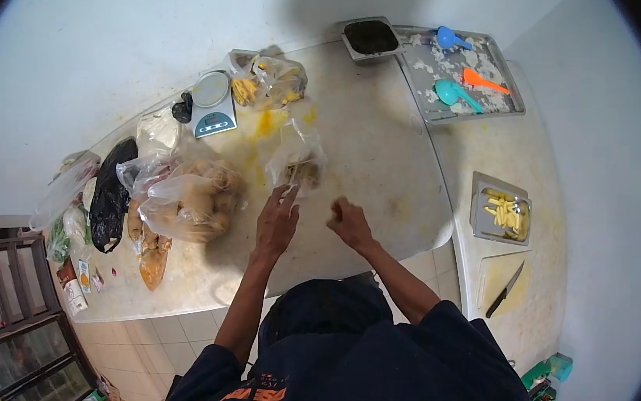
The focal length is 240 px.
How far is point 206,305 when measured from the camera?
0.65 m

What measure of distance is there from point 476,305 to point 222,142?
103.7cm

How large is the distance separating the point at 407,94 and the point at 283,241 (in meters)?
0.61

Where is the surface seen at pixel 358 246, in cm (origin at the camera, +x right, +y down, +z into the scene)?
(8.7, 10.3, 53.1)

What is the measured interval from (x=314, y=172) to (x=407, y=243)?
13.57 inches

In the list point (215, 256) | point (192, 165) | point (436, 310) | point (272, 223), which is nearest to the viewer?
point (436, 310)

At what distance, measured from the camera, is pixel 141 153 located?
648 mm

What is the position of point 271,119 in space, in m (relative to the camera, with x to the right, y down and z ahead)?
(-0.150, -0.250, 0.702)

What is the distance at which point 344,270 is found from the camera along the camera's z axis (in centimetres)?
64.5

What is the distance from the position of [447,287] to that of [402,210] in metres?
1.14

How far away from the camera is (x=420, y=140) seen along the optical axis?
27.26 inches

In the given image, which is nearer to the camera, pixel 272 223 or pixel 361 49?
pixel 272 223

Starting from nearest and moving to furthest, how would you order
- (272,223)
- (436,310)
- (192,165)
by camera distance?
1. (436,310)
2. (272,223)
3. (192,165)

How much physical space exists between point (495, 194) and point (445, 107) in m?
0.36

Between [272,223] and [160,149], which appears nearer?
[272,223]

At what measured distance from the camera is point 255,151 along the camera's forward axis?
0.70 meters

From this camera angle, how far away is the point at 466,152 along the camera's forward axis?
0.71 metres

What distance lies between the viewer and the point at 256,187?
27.37 inches

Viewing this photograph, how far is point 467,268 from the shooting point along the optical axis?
26.95 inches

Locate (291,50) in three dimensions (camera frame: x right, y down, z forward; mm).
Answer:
(-91, -512, 699)

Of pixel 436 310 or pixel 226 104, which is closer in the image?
pixel 436 310

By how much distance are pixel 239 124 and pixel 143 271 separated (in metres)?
0.59

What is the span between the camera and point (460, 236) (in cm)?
68.8
